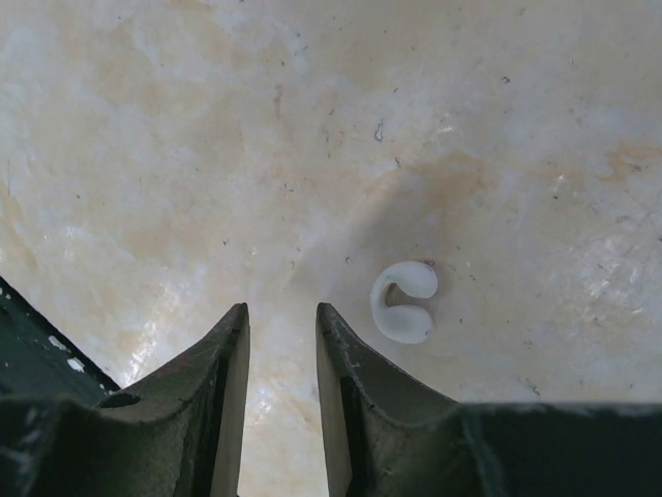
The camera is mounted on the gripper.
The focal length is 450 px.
(1) State how much farther from the camera pixel column 378, row 54 is than pixel column 229, row 460.
Solution: about 50 millimetres
(2) How far do you reckon the white bud near column 402, row 326 is from pixel column 424, row 147?
Solution: about 61 millimetres
(3) Estimate the distance that separates pixel column 142, row 412 and pixel column 229, row 460.
Solution: about 39 millimetres
(4) Estimate the camera's range to the white bud near column 402, row 326.
Solution: about 158 millimetres
(5) Which of pixel column 521, row 185 and pixel column 142, row 412 is the camera farther from?
Solution: pixel column 521, row 185
